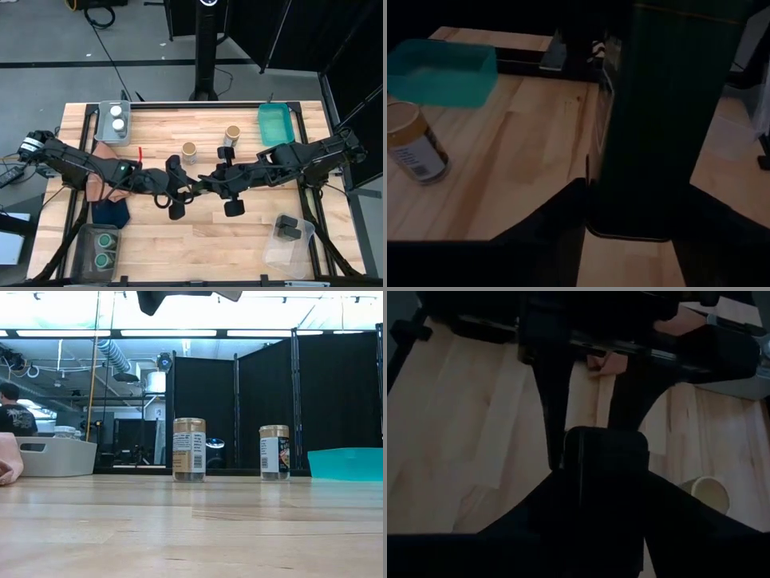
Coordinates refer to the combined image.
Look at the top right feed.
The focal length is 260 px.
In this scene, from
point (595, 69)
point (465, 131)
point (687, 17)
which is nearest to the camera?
point (687, 17)

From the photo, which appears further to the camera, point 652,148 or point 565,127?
point 565,127

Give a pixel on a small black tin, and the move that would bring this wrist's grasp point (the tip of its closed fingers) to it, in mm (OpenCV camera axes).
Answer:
[665,119], offset (5, -27, -36)

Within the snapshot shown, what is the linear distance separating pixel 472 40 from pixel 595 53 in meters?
0.340

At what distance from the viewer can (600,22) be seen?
18.60 inches

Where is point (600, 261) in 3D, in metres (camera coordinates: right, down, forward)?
(0.028, 0.147, 0.318)

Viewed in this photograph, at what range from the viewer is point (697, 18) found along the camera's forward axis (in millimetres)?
62

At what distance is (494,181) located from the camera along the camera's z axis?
1.315 ft

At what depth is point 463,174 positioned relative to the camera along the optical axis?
410mm

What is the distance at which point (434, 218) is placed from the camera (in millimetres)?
364

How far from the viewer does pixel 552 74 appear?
0.572 meters

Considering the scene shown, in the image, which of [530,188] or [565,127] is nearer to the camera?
[530,188]

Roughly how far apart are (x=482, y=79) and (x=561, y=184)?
26.3cm

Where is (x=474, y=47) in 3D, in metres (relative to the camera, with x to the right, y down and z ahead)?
(-0.214, -0.199, 0.555)

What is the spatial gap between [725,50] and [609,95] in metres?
0.034

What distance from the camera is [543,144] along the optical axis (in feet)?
1.473

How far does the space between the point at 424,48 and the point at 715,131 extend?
1.959 feet

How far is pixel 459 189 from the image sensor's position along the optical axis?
0.392 m
